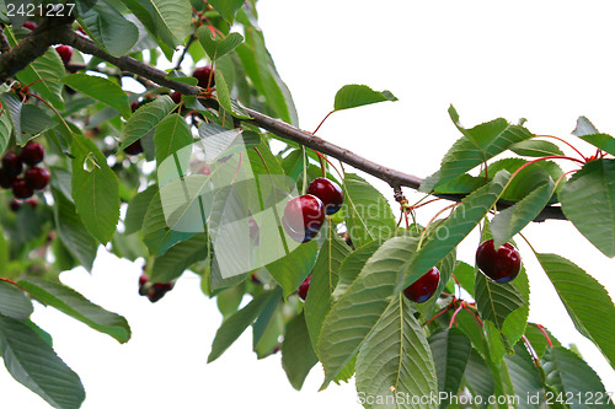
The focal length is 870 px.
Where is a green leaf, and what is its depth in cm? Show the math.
Pixel: (362, 306)
Edges: (321, 387), (404, 237)
Size in the image = √((404 - 321)² + (387 - 237)²) = 171 px
Actual size ≈ 7.7 cm
Distance from the camera = focal length · actual size / size in the image = 870 · 7.7 / 171 = 39.2 cm
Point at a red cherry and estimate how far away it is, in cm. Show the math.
Pixel: (498, 262)
Edges: (476, 251), (519, 270)
Size in the image = √((519 - 476)² + (270 - 251)²) = 47 px
Actual size ≈ 2.3 cm
Distance from the camera = focal length · actual size / size in the image = 870 · 2.3 / 47 = 42.6 cm
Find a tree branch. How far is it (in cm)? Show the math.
Pixel: (281, 128)
Edges: (59, 39), (561, 216)
Size in the image = √((561 - 59)² + (216 - 39)²) = 532 px
Actual size ≈ 29.2 cm
Distance from the camera = focal length · actual size / size in the image = 870 · 29.2 / 532 = 47.8 cm
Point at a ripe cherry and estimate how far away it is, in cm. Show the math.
Pixel: (303, 218)
Edges: (294, 240), (311, 195)
Size in the image = √((311 - 294)² + (240 - 195)²) = 48 px
Actual size ≈ 2.4 cm
Distance from the camera = focal length · actual size / size in the image = 870 · 2.4 / 48 = 43.5 cm
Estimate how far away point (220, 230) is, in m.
0.453
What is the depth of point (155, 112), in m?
0.467
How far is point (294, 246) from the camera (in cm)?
47.1
